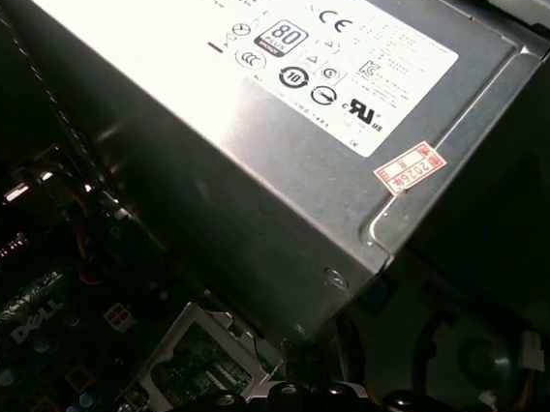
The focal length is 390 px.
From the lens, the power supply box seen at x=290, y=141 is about 7.9 centimetres away.
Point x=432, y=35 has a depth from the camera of 9.7 centimetres.
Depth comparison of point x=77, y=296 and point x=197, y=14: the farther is point x=77, y=296.
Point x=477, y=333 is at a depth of 21.1 centimetres.
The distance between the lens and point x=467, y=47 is 9.6 centimetres.
